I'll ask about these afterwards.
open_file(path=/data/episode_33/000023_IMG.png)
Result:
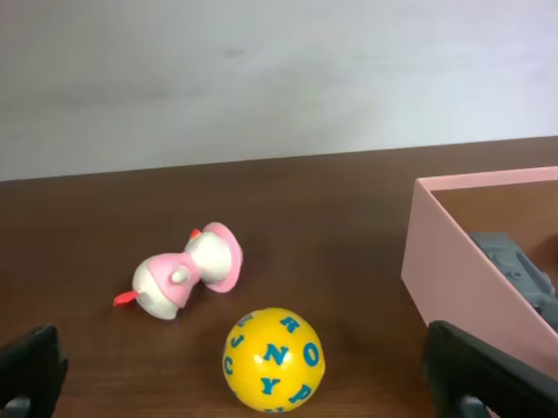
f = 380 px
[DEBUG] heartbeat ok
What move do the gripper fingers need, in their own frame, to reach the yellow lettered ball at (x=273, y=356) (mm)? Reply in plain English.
In the tool frame, the yellow lettered ball at (x=273, y=356) is offset from the fingertips by 16mm to the right, 107mm down and 94mm forward.

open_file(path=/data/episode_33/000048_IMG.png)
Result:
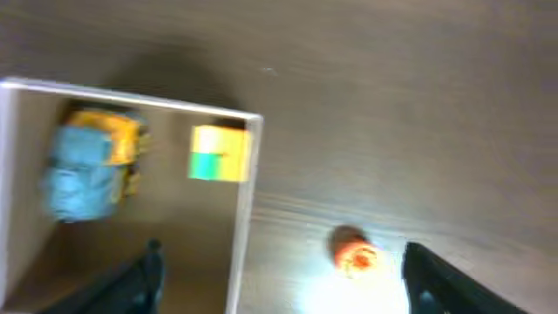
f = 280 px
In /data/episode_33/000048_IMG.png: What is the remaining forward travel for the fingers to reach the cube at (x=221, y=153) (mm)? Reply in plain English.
The approach-axis offset between the TCP and the cube at (x=221, y=153) is 179mm.

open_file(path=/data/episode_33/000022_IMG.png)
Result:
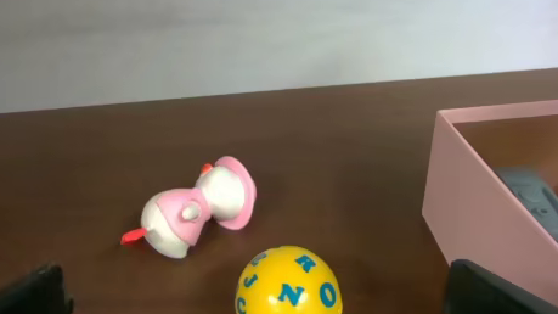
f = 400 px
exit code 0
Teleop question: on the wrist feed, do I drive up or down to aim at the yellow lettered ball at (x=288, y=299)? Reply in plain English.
To aim directly at the yellow lettered ball at (x=288, y=299), the end effector must shift, in its own camera frame, down.

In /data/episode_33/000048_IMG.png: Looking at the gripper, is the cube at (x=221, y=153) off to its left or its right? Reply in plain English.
With respect to the fingers, the cube at (x=221, y=153) is located on the left.

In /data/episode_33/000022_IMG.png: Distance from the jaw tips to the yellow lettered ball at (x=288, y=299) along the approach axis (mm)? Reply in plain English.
Looking down the gripper's axis, the fingertips are behind the yellow lettered ball at (x=288, y=299) by 93mm.

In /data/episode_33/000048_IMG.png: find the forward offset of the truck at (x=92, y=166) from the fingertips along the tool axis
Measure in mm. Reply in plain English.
The axial distance from the jaws to the truck at (x=92, y=166) is 144mm.

